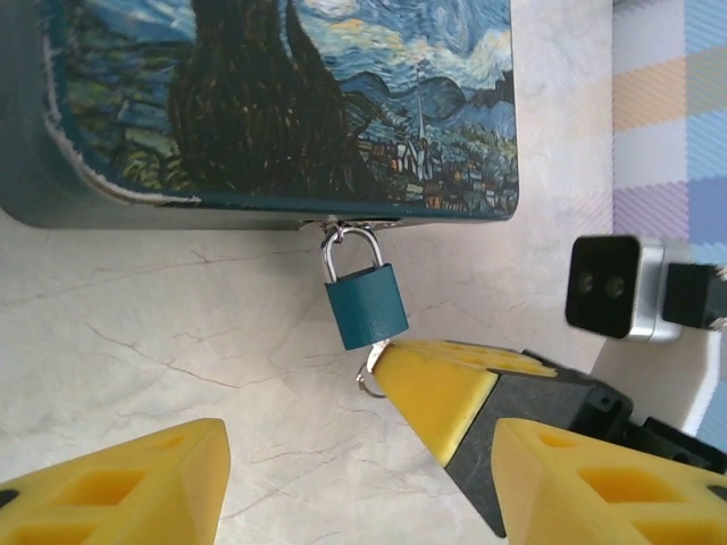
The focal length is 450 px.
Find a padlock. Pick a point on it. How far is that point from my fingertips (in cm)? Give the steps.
Where the fingertips would meet: at (360, 442), depth ~ 9.3 cm
Padlock: at (365, 298), depth ~ 15.0 cm
Forward = object depth - fingertip depth = 15.0 - 9.3 = 5.7 cm
Right of the fingertips ~ 0.2 cm
Down from the fingertips ~ -2.7 cm
Total distance = sqrt(forward**2 + right**2 + down**2) = sqrt(5.7**2 + 0.2**2 + (-2.7)**2) = 6.3 cm
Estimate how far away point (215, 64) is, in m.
0.09
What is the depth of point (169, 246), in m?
0.16
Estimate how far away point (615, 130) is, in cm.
66.2
